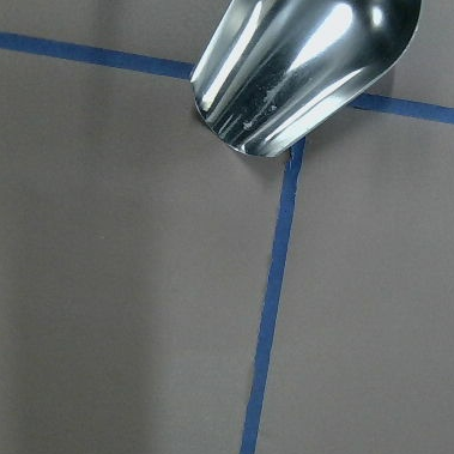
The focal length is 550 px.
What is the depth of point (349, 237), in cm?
35.9
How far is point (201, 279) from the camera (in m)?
0.357
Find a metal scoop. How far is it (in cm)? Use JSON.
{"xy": [316, 24], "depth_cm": 32.2}
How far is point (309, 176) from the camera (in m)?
0.354
